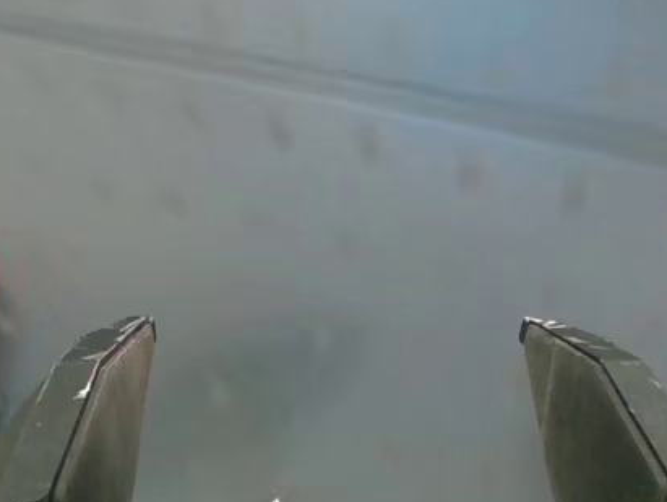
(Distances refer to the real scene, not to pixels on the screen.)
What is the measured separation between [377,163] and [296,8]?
0.144 feet

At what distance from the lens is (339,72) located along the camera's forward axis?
16.1 centimetres

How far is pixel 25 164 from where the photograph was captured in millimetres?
182

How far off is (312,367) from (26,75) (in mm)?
117

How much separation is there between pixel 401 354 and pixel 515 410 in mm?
30

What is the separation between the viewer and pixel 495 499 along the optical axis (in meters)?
0.156

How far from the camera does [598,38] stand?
149 mm

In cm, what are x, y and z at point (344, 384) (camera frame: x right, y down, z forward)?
(0.3, 3.4, 16.4)

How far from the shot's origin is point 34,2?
179 mm

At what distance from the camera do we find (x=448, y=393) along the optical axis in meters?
0.158

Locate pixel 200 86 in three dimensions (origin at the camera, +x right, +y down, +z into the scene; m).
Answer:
(-0.035, -0.043, 0.169)

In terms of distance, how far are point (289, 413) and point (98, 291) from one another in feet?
0.214

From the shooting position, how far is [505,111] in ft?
0.503

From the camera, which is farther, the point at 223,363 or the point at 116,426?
the point at 223,363

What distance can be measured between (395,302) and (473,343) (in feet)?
0.070

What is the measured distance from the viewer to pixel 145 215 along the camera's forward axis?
0.174 meters

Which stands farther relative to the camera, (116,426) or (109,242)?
(109,242)

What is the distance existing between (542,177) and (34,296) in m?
0.144

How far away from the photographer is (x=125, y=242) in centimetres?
17.6

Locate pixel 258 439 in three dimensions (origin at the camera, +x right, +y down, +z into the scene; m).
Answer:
(-0.020, 0.051, 0.170)

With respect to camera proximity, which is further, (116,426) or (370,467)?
(370,467)
